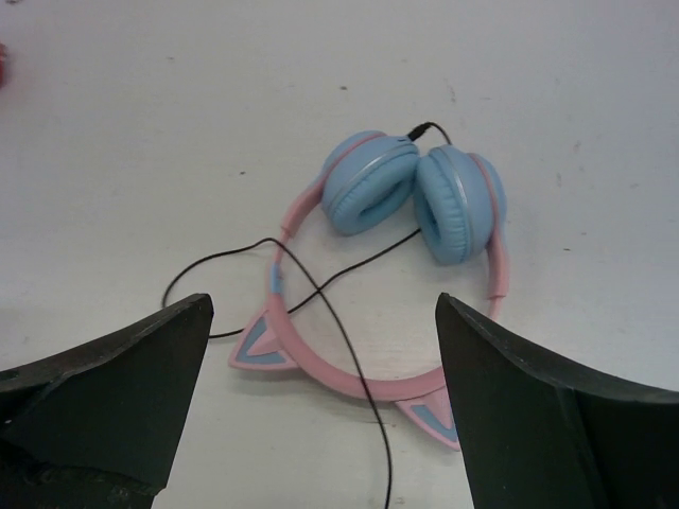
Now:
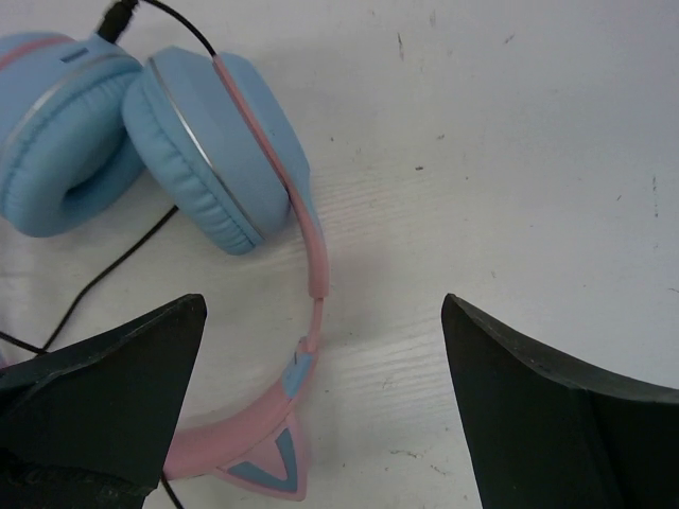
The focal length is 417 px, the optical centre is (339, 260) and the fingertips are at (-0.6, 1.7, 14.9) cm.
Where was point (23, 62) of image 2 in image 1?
[374, 141]
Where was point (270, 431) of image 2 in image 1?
[440, 386]
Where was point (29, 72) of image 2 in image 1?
[376, 145]
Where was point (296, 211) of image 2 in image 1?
[493, 242]
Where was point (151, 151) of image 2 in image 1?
[434, 183]
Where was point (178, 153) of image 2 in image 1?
[449, 185]
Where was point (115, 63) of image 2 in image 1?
[413, 148]
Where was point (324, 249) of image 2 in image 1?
[508, 266]
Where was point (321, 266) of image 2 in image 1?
[506, 275]
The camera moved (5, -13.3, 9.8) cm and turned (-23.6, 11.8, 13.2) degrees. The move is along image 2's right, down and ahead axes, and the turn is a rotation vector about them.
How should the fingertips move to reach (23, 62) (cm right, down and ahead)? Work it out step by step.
Match in image 1: (374, 141)
Lens distortion: small
Corrected for the turn = (374, 141) rotated by (23.6, -11.8, -13.2) degrees = (226, -82)
Shift in x = 226 − 23 = 203 px
Pixels from centre = 226 − 339 = -113 px
Depth = (focal length × move right − pixels from centre × move ahead) / shift = (417 × 5 − (-113) × 9.8) / 203 = (2085 − (-1107.4)) / 203 = 3192.4 / 203 = 15.7 cm
Right of the camera ≈ -12.1 cm
Down from the camera ≈ -7.6 cm
Offset = (right, down, depth) − fingertips = (-12.1, -7.6, 15.7) − (-0.6, 1.7, 14.9) = (-11.5, -9.3, 0.8) cm
Would the fingertips close on that exact spot? no
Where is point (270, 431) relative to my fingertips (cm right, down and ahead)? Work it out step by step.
Match in image 1: (440, 386)
Lens distortion: small
Corrected for the turn = (440, 386) rotated by (23.6, -11.8, -13.2) degrees = (355, 195)
Shift in y = 195 − 431 = -236 px
Pixels from centre = 195 − 260 = -65 px
Depth = (focal length × move down − pixels from centre × move ahead) / shift = (417 × (-13.3) − (-65) × 9.8) / (-236) = (-5546.1 − (-637)) / (-236) = -4909.1 / (-236) = 20.8 cm
Right of the camera = (x − centre x) × depth / focal length = (270 − 339) × 20.8 / 417 = -3.4 cm
Down from the camera = (y − centre y) × depth / focal length = (431 − 260) × 20.8 / 417 = 8.5 cm
Offset = (right, down, depth) − fingertips = (-3.4, 8.5, 20.8) − (-0.6, 1.7, 14.9) = (-2.8, 6.8, 5.9) cm
Would the fingertips close on that exact spot? no
